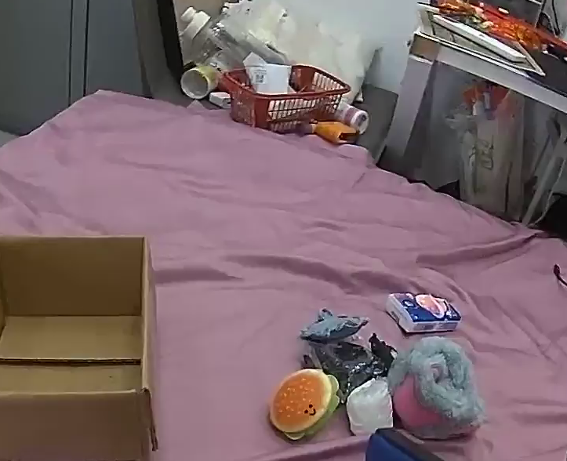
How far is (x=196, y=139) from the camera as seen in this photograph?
859 mm

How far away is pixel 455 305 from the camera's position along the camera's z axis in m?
0.653

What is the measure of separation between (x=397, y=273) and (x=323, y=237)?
0.353 feet

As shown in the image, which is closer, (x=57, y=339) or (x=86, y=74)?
(x=57, y=339)

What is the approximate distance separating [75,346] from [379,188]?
49.9 centimetres

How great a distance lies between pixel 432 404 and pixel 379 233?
317 mm

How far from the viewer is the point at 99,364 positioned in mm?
490

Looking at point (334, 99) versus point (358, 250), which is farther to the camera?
point (334, 99)

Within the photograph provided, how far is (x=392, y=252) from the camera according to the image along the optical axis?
708mm

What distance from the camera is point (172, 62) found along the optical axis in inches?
42.23

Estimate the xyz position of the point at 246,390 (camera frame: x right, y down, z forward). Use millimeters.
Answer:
(-31, 139, 499)

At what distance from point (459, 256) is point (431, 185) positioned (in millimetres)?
653

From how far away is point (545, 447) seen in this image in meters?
0.506

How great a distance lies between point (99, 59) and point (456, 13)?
38.68 inches

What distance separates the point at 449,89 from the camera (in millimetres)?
1237

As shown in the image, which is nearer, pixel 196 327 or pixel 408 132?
pixel 196 327

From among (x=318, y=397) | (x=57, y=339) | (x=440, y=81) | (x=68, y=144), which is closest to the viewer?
(x=318, y=397)

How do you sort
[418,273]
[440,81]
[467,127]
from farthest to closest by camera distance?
[440,81] > [467,127] > [418,273]

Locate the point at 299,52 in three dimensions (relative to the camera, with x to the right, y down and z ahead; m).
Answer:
(0.040, -0.362, 1.163)

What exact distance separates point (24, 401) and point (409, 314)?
38.8 centimetres

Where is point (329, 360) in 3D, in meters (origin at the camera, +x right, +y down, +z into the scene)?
(0.043, 0.114, 0.511)

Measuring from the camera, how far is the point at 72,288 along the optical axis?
52.1 cm

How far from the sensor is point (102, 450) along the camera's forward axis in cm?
38.2
